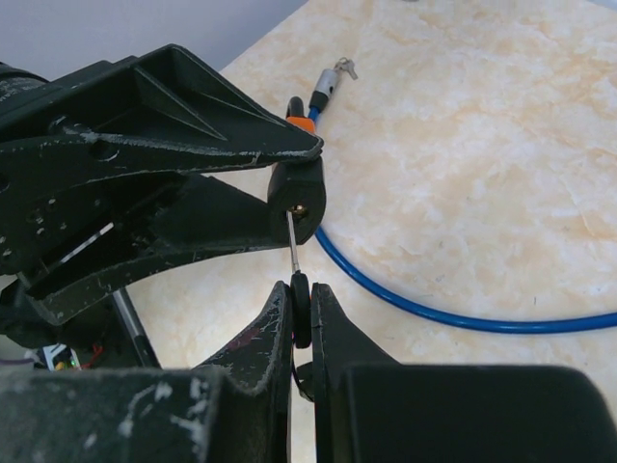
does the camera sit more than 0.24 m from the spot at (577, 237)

Yes.

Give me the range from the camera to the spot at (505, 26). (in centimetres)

54.4

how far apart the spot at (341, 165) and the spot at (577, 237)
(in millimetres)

275

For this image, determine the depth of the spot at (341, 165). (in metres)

0.533

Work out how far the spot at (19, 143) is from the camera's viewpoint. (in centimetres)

13.0

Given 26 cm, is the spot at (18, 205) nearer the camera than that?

Yes.

